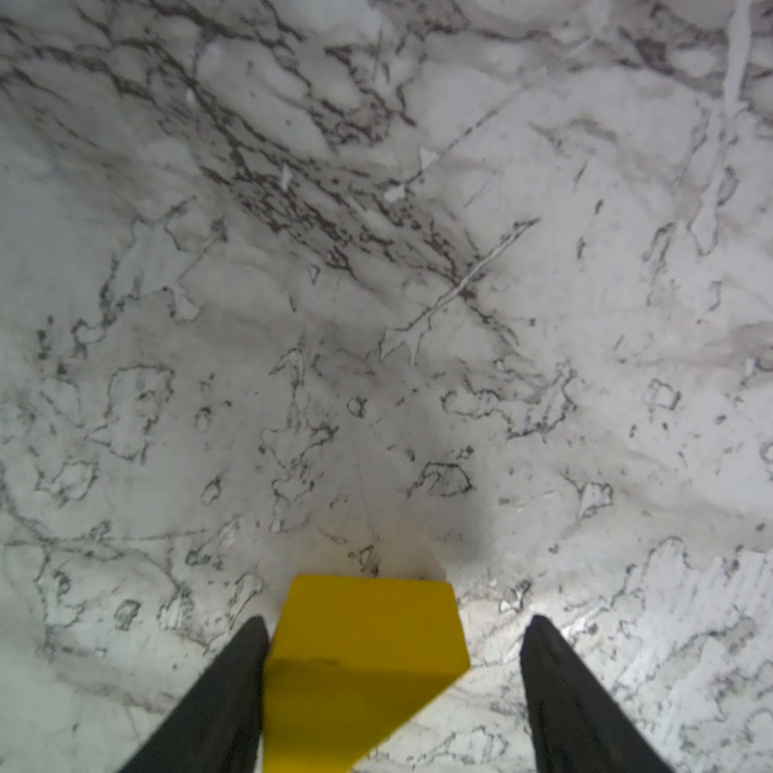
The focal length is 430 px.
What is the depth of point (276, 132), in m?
0.095
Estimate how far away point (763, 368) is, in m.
0.106
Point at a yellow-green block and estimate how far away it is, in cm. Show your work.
Position in the image: (368, 645)
Endpoints: (265, 674), (462, 674)
Size in pixels = 462 − 265 = 197 px
Physical size ≈ 3.7 cm
Distance from the camera = focal length × physical size / size in pixels = 430 × 3.7 / 197 = 8.1 cm
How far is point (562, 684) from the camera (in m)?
0.073
